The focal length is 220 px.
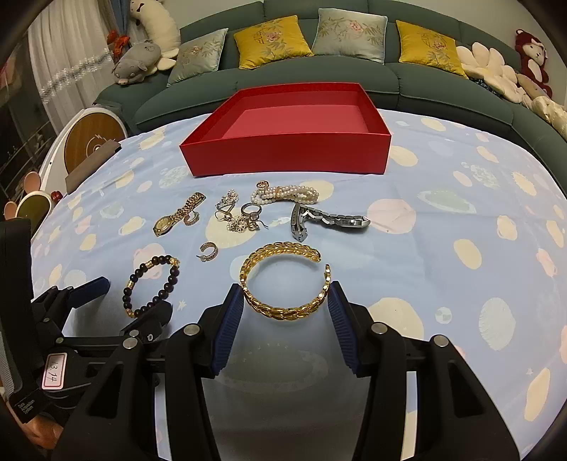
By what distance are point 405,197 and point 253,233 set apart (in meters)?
0.154

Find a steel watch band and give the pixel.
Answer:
[326,218]

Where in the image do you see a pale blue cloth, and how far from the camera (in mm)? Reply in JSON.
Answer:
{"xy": [443, 212], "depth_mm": 175}

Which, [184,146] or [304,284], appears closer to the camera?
[304,284]

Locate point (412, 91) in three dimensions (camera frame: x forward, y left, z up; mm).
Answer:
(640, -527, 570)

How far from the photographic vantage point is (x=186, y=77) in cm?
104.4

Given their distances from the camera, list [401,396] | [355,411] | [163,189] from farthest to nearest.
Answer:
[163,189]
[355,411]
[401,396]

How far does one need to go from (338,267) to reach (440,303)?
0.086 meters

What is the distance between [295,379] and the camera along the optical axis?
0.366ft

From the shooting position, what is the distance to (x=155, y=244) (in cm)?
20.2

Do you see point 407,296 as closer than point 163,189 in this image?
Yes

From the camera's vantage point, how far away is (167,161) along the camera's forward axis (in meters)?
0.320

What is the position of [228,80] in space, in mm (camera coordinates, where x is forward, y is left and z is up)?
(835, 261, 710)

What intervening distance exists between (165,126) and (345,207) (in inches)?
19.42

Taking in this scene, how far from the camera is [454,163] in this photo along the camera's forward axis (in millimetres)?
221

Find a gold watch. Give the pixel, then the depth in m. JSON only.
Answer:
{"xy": [177, 214], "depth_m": 0.223}

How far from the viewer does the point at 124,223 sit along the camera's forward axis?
0.769 feet

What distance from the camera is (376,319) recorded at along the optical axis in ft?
0.421

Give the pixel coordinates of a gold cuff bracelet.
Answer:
(283, 280)

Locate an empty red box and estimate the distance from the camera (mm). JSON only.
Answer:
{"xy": [287, 152], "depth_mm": 220}

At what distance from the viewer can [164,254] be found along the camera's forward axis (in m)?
0.191

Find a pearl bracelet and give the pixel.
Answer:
[287, 193]

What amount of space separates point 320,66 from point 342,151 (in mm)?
846
